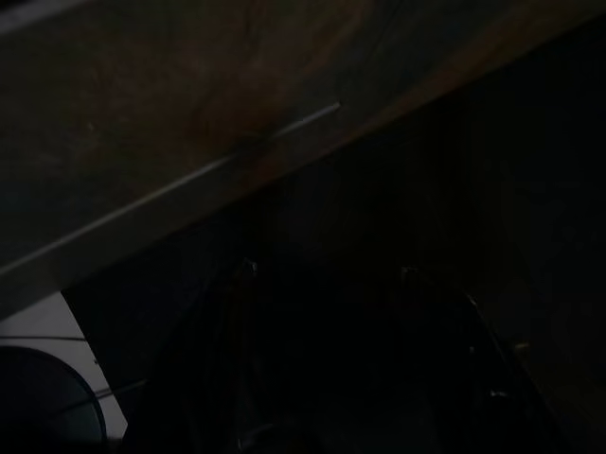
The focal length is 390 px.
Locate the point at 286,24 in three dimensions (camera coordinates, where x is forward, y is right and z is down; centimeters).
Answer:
(19.4, -0.9, -10.3)

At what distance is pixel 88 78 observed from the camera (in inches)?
6.07

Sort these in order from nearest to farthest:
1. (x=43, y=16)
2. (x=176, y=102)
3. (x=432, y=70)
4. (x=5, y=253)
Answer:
(x=43, y=16), (x=176, y=102), (x=5, y=253), (x=432, y=70)

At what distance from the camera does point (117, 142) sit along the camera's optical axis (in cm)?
22.1

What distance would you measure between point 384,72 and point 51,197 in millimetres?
305

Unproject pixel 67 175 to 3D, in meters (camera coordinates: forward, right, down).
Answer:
(0.228, -0.144, -0.030)

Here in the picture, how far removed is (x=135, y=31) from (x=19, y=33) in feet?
0.124

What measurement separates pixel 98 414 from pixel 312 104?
2.150 ft

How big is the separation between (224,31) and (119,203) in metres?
0.219

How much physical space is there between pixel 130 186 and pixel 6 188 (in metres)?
0.103

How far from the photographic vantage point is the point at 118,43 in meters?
0.144

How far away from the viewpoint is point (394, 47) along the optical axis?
12.40 inches

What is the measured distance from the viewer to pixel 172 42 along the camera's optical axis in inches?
6.27

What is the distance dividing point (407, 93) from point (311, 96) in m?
0.271

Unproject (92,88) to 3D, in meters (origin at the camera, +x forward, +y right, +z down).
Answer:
(0.161, -0.091, -0.058)

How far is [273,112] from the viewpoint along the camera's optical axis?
31.3 centimetres

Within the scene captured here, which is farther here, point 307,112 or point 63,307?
point 63,307

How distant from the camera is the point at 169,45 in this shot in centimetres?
16.1

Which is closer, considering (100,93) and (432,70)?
(100,93)

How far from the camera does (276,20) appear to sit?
0.606 feet

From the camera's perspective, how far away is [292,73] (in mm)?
257

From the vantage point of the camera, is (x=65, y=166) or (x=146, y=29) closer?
(x=146, y=29)

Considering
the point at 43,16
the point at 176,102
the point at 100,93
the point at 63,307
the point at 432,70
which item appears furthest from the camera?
the point at 63,307
